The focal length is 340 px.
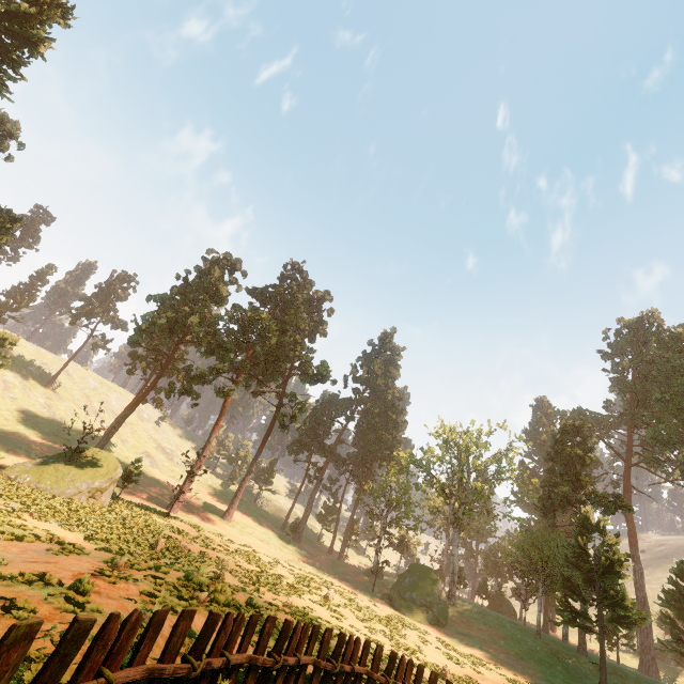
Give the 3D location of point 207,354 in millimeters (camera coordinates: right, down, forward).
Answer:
(-16386, 1502, 41781)

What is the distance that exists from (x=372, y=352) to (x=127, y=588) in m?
64.2

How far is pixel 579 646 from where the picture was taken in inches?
1347

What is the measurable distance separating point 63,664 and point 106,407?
77.9m

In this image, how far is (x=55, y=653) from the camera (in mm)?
3326

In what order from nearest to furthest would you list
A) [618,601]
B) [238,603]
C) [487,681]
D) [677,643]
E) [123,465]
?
[238,603] → [487,681] → [618,601] → [677,643] → [123,465]

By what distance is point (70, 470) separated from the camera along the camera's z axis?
79.5 feet

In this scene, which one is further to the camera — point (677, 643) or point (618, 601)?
point (677, 643)

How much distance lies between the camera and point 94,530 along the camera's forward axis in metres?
18.1

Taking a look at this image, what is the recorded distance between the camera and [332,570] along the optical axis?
46.8 metres

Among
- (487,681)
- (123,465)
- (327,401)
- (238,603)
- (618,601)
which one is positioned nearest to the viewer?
(238,603)

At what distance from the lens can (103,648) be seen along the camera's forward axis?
379 centimetres

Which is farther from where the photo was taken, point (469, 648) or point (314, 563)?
point (314, 563)

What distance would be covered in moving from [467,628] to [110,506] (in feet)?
118

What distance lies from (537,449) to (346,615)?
59.0 metres

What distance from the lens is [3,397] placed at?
47031mm

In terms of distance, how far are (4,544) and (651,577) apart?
113 m

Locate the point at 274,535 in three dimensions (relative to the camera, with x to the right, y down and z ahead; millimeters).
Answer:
(-9804, 28023, 49406)

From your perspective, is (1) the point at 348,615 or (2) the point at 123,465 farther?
(2) the point at 123,465

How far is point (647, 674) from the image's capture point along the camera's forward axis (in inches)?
1571

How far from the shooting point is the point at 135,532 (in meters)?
21.1

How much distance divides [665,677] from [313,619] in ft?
202

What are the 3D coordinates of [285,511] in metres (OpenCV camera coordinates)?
(-11.40, 34.42, 69.50)
